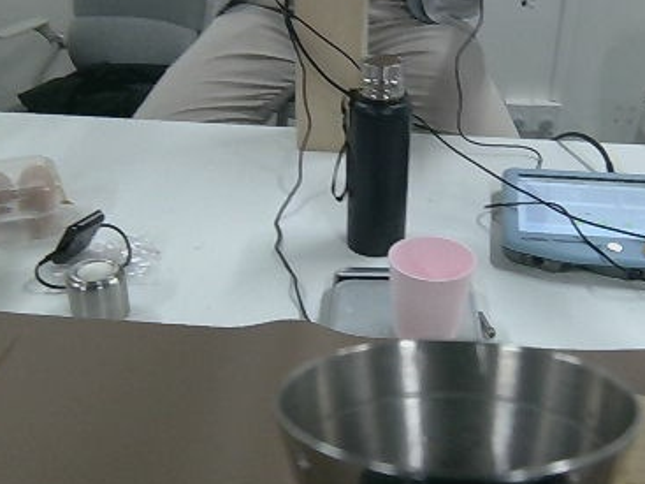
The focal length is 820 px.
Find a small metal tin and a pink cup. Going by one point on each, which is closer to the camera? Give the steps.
Small metal tin: at (97, 282), depth ~ 79.4 cm
Pink cup: at (429, 268), depth ~ 69.8 cm
Depths: 69.8 < 79.4
Closer: pink cup
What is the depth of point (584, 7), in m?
2.41
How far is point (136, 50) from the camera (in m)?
2.31
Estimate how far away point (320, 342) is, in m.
0.62
